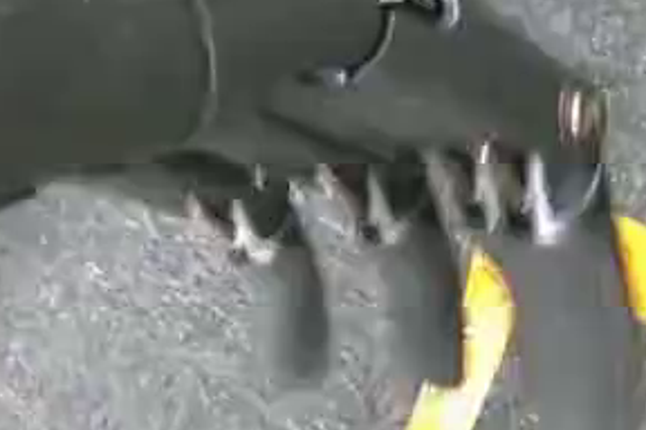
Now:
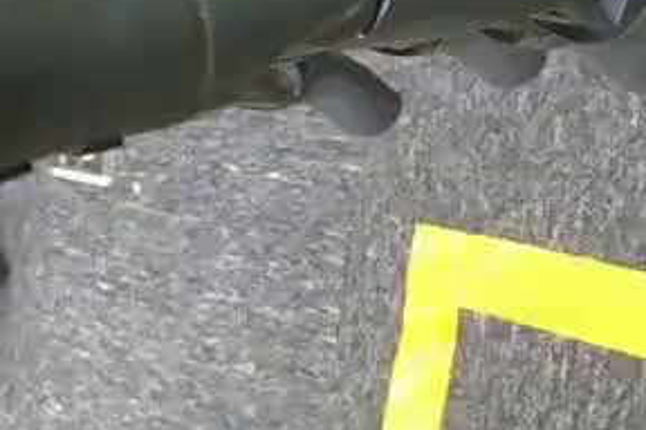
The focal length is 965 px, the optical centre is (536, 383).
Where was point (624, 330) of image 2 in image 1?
out of view
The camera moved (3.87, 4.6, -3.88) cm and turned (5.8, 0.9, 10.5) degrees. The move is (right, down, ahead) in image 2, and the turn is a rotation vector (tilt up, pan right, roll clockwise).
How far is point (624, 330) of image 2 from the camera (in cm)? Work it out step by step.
Same point in image 1: out of view, so can't triangulate
Estimated depth ≈ 67.0 cm
